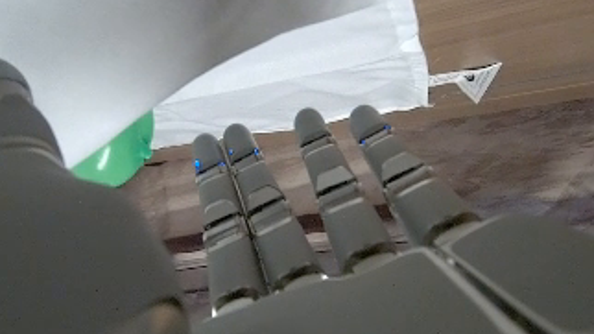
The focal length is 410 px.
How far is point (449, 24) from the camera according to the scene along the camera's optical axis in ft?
0.92

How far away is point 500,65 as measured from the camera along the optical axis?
0.41 metres

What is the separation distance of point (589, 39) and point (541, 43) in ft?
0.13

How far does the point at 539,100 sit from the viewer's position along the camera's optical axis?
0.69 meters

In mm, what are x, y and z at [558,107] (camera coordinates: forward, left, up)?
(748, -415, 86)

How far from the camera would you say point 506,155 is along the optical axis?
0.75 m

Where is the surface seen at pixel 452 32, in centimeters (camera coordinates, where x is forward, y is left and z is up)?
(29.8, -10.1, 8.2)

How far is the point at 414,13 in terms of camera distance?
0.24 m

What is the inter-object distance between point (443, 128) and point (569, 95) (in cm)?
17.6

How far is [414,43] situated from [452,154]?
519 mm

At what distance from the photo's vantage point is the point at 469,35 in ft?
1.01

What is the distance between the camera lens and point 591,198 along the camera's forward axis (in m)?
0.71

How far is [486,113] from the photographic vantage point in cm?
75.6

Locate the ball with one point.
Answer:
(115, 157)
